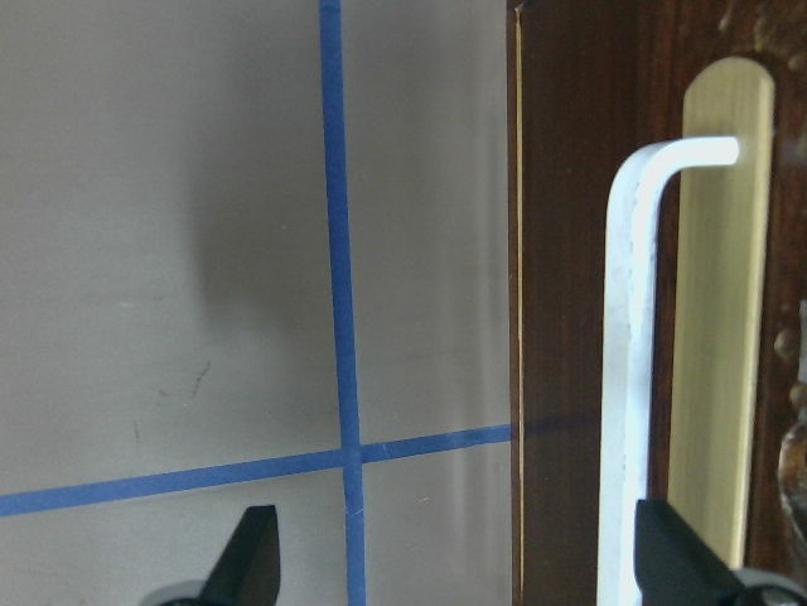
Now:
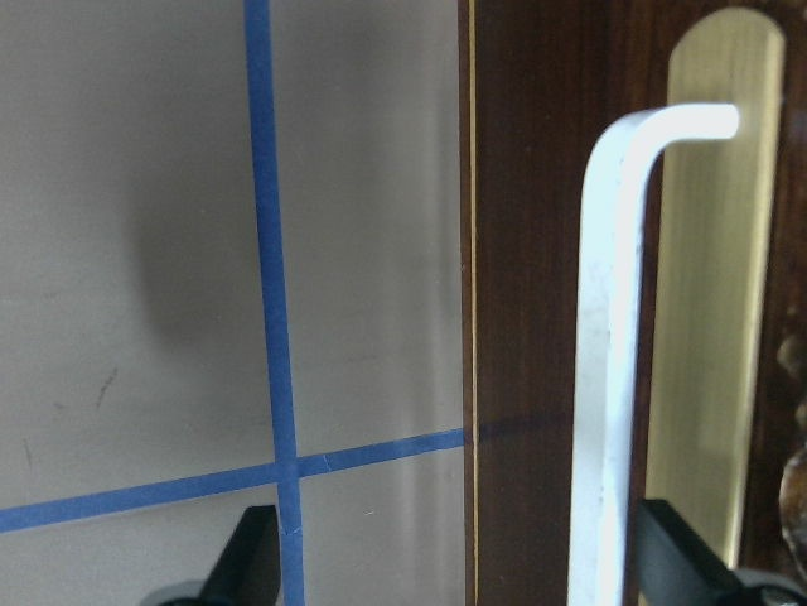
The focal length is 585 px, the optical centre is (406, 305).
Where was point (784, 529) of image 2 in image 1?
[783, 495]
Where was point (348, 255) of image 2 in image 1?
[407, 265]
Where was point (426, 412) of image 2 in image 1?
[477, 407]
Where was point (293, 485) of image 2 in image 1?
[356, 470]
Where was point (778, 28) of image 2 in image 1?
[768, 74]
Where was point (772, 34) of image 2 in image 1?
[763, 80]
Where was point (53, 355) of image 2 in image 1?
[159, 349]
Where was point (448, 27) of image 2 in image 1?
[497, 61]
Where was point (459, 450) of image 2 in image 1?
[506, 444]
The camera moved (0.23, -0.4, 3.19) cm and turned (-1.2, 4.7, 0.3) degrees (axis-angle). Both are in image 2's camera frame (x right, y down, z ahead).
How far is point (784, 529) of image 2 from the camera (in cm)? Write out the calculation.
In image 1: (783, 495)
Lens distortion: small
Corrected for the turn = (783, 495) rotated by (1.2, -4.7, -0.3) degrees = (717, 471)
Disparity in x = 717 - 784 = -67 px
Pixels from centre = 717 - 406 = 311 px
Depth = (focal length * move right - pixels from centre * move ahead) / disparity = (585 * 0.23 - 311 * 3.19) / (-67) = (134.55 - 992.09) / (-67) = -857.54 / (-67) = 12.8 cm
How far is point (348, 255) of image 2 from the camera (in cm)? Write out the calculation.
In image 1: (407, 265)
Lens distortion: small
Corrected for the turn = (407, 265) rotated by (1.2, -4.7, -0.3) degrees = (359, 253)
Disparity in x = 359 - 348 = 11 px
Pixels from centre = 359 - 406 = -47 px
Depth = (focal length * move right - pixels from centre * move ahead) / disparity = (585 * 0.23 - (-47) * 3.19) / 11 = (134.55 - (-149.93)) / 11 = 284.48 / 11 = 25.9 cm
